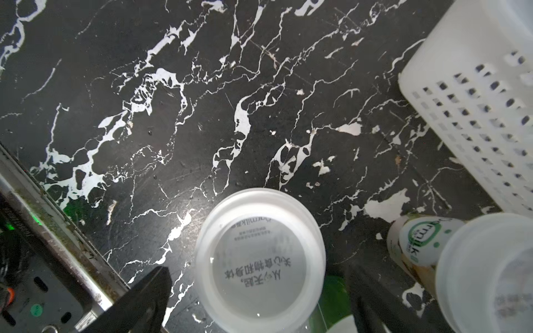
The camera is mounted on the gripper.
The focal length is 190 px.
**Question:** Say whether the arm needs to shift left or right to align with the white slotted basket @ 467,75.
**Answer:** right

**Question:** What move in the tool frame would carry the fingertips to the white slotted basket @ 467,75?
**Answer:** 12.0 cm right, 8.5 cm up, 5.7 cm forward

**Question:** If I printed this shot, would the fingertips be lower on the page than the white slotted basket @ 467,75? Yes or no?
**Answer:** yes

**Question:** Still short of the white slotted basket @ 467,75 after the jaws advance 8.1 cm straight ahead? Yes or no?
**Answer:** no

